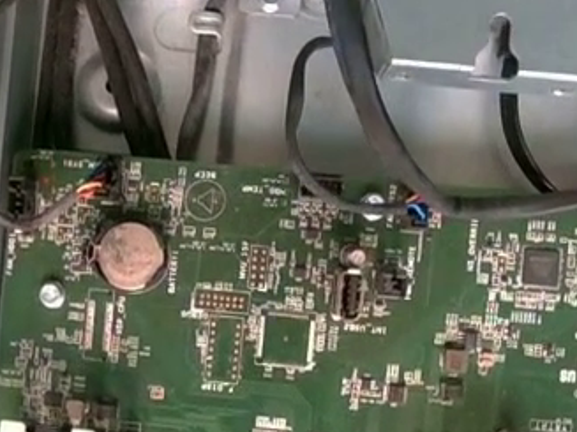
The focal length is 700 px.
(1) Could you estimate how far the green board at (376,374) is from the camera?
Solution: 20.9 cm
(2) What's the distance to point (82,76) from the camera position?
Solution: 22.9 cm
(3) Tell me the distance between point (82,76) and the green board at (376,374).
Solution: 13.4 cm
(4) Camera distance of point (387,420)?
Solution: 20.8 cm
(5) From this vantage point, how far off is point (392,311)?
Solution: 21.1 cm
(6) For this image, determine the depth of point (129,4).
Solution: 23.4 cm
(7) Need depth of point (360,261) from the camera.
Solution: 20.1 cm
